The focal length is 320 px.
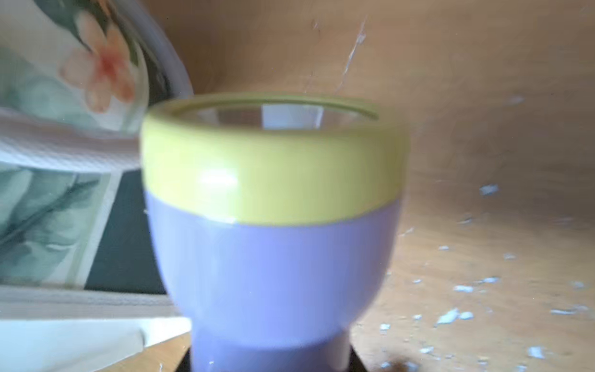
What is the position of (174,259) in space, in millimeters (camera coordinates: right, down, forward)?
(-24, 13, 59)

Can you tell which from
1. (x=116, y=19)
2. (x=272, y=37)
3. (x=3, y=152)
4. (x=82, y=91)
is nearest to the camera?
(x=3, y=152)

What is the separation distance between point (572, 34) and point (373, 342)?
0.226m

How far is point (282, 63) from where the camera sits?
0.290 meters

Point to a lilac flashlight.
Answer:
[275, 266]

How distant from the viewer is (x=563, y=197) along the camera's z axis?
0.215m

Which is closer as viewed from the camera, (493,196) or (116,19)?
(116,19)

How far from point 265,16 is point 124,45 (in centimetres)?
17.1

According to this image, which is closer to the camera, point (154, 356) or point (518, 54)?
point (518, 54)

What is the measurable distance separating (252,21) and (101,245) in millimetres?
238

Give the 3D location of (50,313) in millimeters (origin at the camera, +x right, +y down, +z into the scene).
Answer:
(-114, 55, 136)

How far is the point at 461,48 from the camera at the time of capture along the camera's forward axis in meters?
0.244

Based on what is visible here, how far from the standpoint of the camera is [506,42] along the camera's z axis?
235 mm

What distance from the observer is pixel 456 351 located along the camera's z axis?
0.222 m

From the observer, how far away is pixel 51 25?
125mm

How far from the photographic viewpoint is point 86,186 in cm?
14.4

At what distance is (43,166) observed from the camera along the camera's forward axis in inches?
4.39

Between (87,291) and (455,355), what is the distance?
22.3 cm
